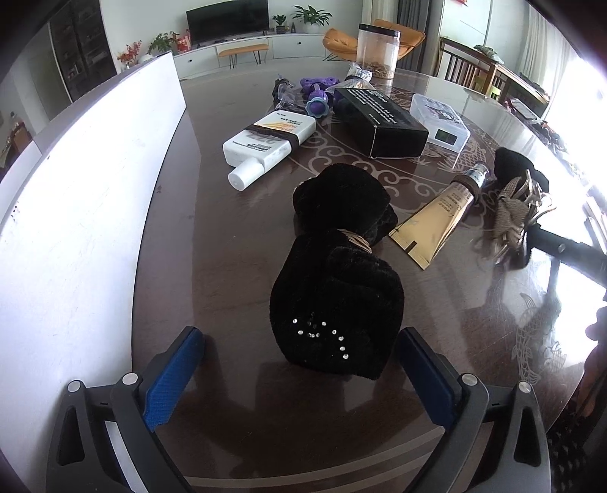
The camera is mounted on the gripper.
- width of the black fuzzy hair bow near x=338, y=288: 50 mm
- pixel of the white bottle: x=266, y=144
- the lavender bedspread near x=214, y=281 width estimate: Not in frame
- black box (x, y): x=379, y=121
